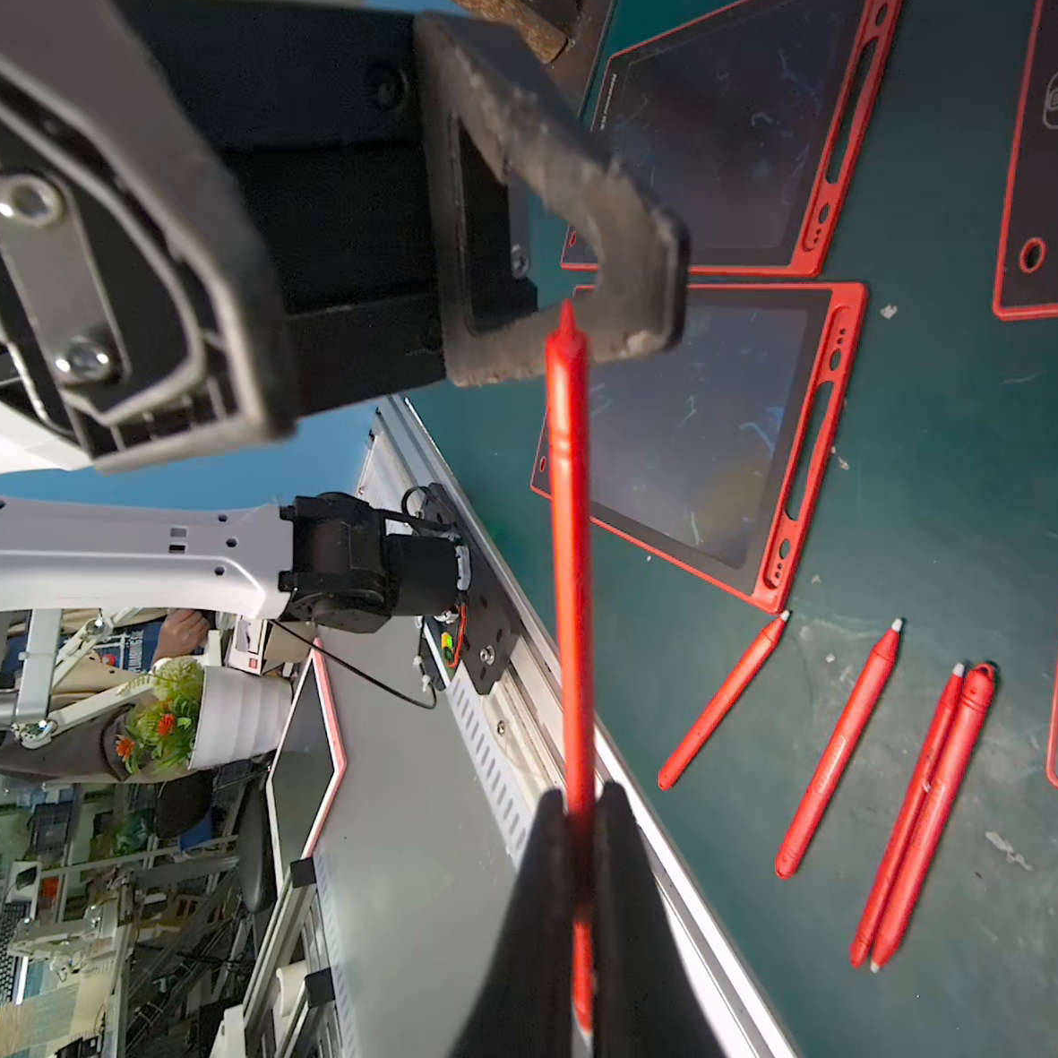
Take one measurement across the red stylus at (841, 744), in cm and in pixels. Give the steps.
Actual size: about 11.9 cm
Endpoints: (779, 877), (901, 620)
Size in the image = sqrt((901 - 779)^2 + (877 - 620)^2) = 284 px
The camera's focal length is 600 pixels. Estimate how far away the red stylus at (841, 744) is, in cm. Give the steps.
Depth = focal length * actual size / size in the image = 600 * 11.9 / 284 = 25.1 cm
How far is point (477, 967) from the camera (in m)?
0.44
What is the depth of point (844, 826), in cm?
24.7
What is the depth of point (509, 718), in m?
0.44
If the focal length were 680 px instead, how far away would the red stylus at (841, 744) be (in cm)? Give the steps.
Depth = focal length * actual size / size in the image = 680 * 11.9 / 284 = 28.5 cm
